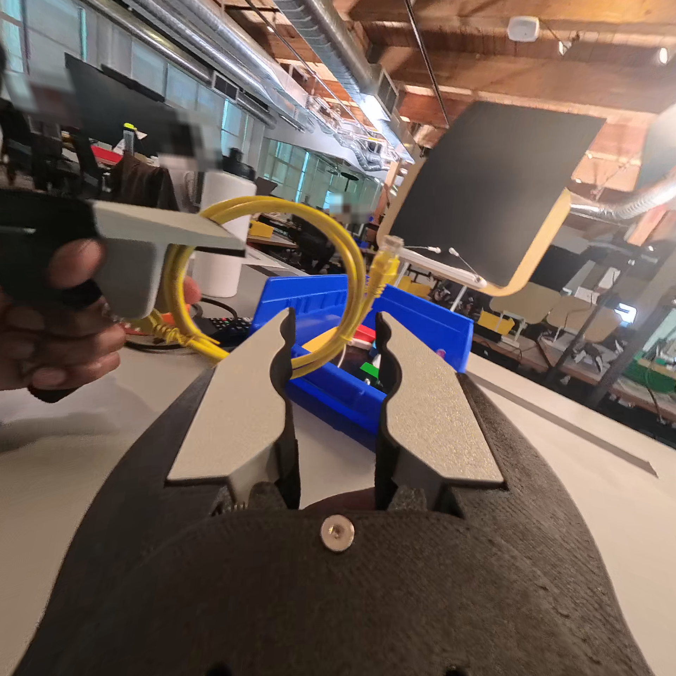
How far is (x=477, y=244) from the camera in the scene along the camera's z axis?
1.930ft

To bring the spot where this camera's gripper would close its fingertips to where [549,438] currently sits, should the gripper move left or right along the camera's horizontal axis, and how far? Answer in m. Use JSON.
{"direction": "right", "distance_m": 0.306}

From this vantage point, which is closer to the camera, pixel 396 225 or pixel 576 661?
pixel 576 661

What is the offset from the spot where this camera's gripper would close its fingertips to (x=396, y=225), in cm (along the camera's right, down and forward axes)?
(13.9, -25.2, 51.8)

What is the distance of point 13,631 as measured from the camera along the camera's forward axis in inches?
4.37

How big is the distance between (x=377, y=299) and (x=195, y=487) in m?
0.489

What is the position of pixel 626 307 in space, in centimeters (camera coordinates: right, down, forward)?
(225.9, -23.6, 222.3)

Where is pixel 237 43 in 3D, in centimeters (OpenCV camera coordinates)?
(-148.3, -435.1, 418.5)

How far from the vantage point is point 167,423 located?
0.074 metres

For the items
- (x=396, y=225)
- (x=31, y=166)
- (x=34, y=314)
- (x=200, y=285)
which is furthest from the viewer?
(x=31, y=166)

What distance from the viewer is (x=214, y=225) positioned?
0.153m

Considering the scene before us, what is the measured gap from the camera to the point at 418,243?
643 millimetres

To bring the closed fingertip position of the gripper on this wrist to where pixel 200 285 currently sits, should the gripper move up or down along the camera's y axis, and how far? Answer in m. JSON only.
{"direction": "up", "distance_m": 0.071}

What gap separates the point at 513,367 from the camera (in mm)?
1694

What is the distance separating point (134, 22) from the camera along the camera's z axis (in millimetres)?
4432

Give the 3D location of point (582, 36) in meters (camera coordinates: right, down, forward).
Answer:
(2.439, -3.016, 2.833)

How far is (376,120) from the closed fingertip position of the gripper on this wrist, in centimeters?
551.4

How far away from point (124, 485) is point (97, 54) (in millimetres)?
7550

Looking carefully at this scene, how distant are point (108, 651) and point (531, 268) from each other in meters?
0.670

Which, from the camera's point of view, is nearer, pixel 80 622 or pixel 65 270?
pixel 80 622

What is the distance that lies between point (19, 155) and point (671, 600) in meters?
5.019

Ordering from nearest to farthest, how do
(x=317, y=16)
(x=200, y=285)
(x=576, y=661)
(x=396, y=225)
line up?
(x=576, y=661) → (x=200, y=285) → (x=396, y=225) → (x=317, y=16)

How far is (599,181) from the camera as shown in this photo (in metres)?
4.913

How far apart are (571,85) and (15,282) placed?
16.696 feet

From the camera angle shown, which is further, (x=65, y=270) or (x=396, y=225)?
(x=396, y=225)

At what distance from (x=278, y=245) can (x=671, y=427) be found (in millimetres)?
2879

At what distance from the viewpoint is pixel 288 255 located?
4.928m
